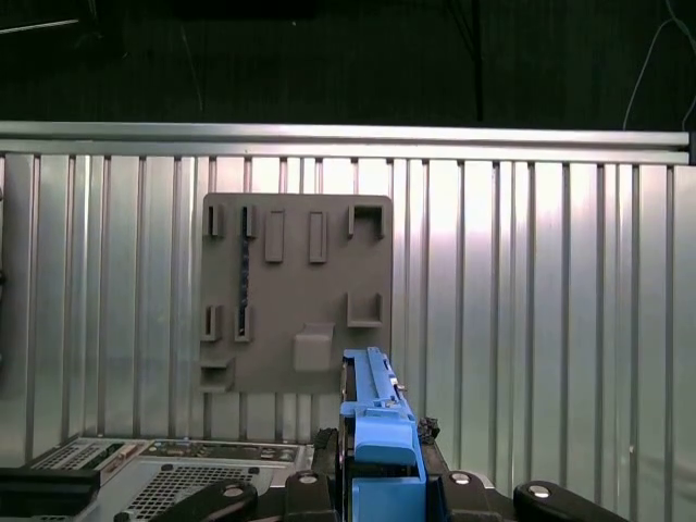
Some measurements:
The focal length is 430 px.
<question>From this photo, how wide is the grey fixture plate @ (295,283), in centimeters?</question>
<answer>20.6 centimeters.</answer>
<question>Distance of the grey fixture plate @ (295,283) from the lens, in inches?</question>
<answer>18.2 inches.</answer>
